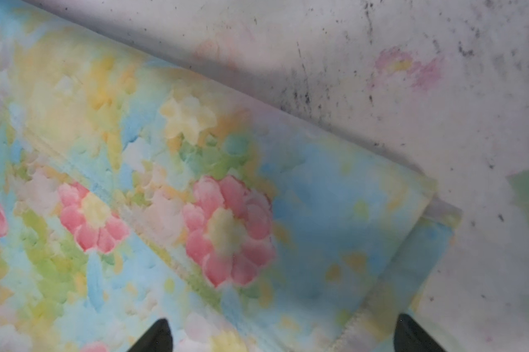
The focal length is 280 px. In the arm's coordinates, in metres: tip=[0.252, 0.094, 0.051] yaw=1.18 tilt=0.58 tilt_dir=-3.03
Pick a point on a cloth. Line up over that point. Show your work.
Cloth: pixel (99, 195)
Spot straight below the gripper: (291, 305)
Gap right in the picture ≈ -0.099 m
Gap up in the picture ≈ 0.040 m
Picture right, in the arm's axes = (cos(yaw), sin(yaw)) = (cos(1.18), sin(1.18)) = (0.381, 0.925)
Picture up, in the arm's axes = (-sin(yaw), cos(yaw)) = (-0.925, 0.381)
Move = gap right · picture right + gap up · picture up = -0.099 · (0.381, 0.925) + 0.040 · (-0.925, 0.381) = (-0.075, -0.076) m
Target = tip + move = (0.252, 0.094) + (-0.075, -0.076) = (0.177, 0.018) m
Length of the move = √((-0.075)² + (-0.076)²) = 0.107 m
Lined up to begin with (within 0.02 m)? 0.107 ≥ 0.02, so no
